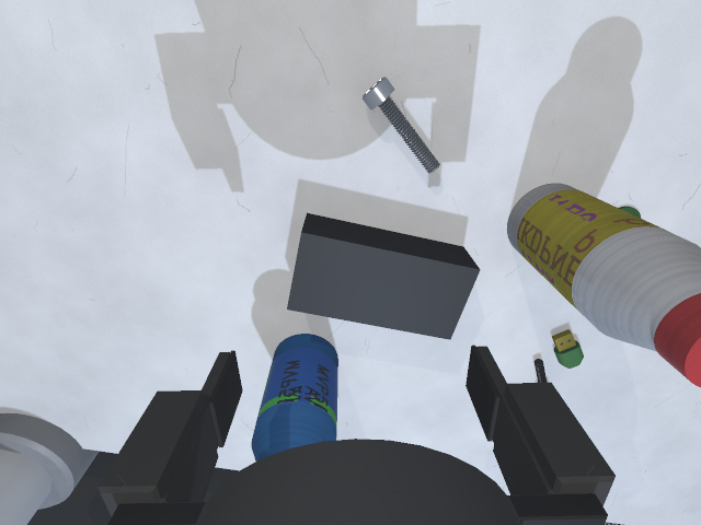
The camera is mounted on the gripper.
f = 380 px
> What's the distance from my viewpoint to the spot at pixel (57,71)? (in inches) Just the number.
7
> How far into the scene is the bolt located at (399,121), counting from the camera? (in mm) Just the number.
190
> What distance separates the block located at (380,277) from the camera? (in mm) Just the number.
204
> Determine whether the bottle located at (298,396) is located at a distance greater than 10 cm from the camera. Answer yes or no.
Yes
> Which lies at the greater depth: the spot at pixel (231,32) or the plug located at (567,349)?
plug located at (567,349)
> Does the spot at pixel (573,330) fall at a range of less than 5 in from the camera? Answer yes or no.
No
